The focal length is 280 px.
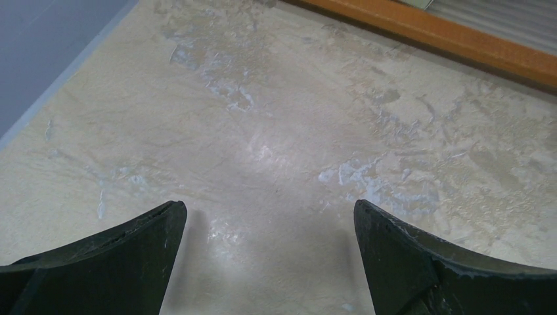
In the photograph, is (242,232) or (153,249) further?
(242,232)

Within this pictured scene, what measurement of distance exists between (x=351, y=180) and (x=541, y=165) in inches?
5.48

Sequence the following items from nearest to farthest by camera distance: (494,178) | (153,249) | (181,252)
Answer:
(153,249) < (181,252) < (494,178)

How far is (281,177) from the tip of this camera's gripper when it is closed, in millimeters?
39

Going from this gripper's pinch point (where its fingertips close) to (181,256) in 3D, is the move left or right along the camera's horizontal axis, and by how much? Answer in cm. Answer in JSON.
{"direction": "left", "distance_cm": 5.2}

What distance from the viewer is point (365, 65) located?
0.215 meters

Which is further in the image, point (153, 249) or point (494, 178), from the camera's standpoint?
point (494, 178)

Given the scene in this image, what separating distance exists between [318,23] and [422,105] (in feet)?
0.337

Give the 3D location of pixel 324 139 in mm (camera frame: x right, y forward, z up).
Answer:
(29, 194, 14)

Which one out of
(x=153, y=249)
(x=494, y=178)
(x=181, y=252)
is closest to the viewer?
(x=153, y=249)

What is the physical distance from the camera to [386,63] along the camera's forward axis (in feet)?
0.711

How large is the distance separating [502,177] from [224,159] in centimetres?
19.1

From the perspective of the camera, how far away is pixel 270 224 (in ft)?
0.573

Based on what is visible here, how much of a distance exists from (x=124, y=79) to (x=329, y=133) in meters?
0.150

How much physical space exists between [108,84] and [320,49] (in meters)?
0.156

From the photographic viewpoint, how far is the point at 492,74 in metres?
0.220

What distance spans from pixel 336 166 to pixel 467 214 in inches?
3.59

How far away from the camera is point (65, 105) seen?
0.190 m

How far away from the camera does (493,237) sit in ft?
0.592

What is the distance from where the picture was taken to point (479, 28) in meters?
0.219

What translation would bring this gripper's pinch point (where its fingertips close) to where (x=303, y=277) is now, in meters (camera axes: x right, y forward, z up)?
(0.020, 0.018, -0.045)

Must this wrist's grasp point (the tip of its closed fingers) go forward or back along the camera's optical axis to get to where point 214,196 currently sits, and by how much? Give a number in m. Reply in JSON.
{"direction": "forward", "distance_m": 0.029}

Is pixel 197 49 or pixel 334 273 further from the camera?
pixel 197 49

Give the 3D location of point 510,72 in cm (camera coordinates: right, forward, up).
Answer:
(17.6, 21.6, 6.8)

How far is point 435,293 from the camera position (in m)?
0.072

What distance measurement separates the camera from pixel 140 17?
216 millimetres

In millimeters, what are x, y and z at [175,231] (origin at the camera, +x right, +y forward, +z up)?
(-52, 136, -34)
